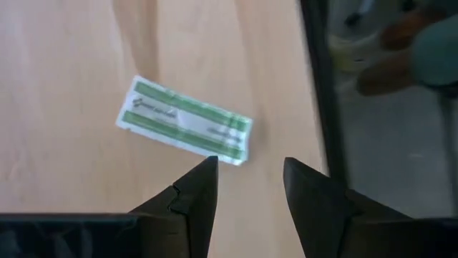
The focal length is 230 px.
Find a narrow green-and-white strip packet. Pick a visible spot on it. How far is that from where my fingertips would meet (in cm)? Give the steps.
Where the fingertips would meet: at (252, 171), depth: about 11.0 cm
Narrow green-and-white strip packet: at (162, 115), depth: about 15.3 cm
Forward = object depth - fingertip depth = 15.3 - 11.0 = 4.3 cm
Right of the fingertips: about -5.5 cm
Down from the fingertips: about -3.0 cm
Straight-line distance = sqrt(forward^2 + right^2 + down^2) = sqrt(4.3^2 + (-5.5)^2 + (-3.0)^2) = 7.6 cm
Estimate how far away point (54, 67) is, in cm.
13.6
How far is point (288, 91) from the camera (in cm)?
18.1
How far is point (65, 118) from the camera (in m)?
0.138
